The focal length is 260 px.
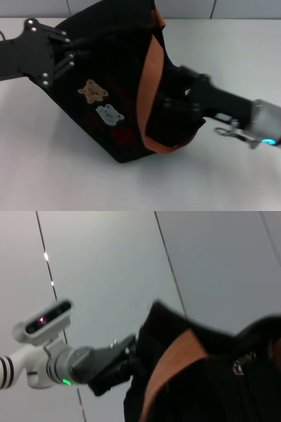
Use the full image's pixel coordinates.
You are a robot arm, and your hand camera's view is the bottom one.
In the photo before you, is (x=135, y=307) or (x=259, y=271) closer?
(x=259, y=271)

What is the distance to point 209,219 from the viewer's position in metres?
0.677

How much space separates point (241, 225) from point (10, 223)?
63.4 centimetres

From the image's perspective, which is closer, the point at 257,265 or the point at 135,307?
the point at 257,265

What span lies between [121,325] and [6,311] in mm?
323

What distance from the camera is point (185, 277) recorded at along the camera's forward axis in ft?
2.734

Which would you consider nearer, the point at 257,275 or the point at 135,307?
the point at 257,275

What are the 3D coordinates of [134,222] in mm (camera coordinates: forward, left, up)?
(831, 28, 294)

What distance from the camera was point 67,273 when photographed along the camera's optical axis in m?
0.791

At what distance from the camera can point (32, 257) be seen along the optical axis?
0.782m

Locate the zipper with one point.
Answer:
(246, 387)

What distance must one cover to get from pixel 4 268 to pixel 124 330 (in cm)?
38.2

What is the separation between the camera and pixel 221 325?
755mm

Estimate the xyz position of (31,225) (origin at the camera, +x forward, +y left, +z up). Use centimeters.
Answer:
(79.1, 33.1, 27.1)

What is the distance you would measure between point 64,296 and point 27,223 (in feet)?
0.792

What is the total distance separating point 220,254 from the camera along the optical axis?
0.679 metres

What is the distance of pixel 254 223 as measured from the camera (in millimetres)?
575

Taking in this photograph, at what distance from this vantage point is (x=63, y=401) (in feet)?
2.453
